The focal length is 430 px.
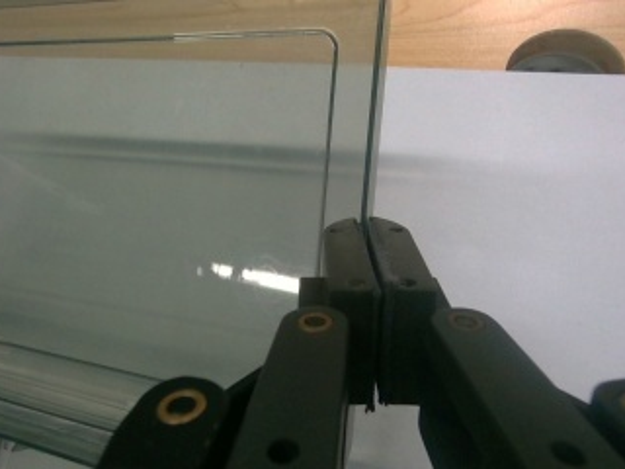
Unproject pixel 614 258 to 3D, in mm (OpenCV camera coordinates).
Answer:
(105, 8, 144)

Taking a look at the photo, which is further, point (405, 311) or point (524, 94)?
point (524, 94)

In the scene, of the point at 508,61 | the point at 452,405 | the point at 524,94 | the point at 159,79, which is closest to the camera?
the point at 452,405

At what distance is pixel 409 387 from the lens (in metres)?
0.079

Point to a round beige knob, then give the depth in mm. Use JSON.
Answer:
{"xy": [565, 49], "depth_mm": 192}

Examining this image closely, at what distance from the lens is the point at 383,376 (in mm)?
79

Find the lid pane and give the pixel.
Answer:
[125, 196]

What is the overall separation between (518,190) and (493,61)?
0.249 ft

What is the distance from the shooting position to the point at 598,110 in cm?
16.0

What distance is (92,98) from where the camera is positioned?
22.8 cm

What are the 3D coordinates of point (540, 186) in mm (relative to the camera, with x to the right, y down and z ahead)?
(86, -18, 157)

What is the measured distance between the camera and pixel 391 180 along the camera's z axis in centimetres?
17.3

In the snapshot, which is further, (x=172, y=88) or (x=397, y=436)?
(x=172, y=88)

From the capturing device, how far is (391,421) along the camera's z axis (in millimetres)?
146

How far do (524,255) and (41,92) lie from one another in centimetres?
26.0

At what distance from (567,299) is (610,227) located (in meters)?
0.031

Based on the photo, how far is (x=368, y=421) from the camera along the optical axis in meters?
0.148

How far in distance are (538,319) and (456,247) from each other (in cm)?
3.7

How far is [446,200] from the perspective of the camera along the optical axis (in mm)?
165
